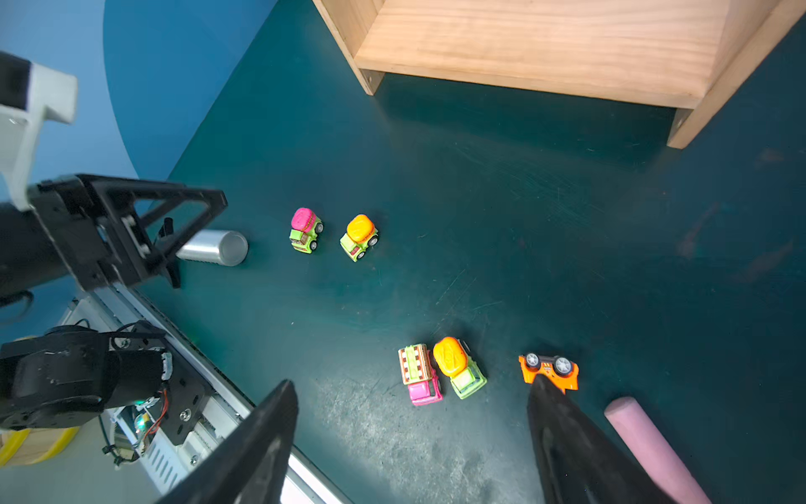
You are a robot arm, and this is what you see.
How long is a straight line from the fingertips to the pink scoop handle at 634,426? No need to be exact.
22 cm.
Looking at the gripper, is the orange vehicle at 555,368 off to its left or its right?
Right.
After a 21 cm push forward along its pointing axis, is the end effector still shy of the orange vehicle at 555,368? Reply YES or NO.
NO.
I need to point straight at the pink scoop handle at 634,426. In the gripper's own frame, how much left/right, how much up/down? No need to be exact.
Right: 17 cm; down: 13 cm.
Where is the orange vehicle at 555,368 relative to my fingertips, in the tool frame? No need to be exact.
Right: 12 cm; down: 11 cm; forward: 10 cm.
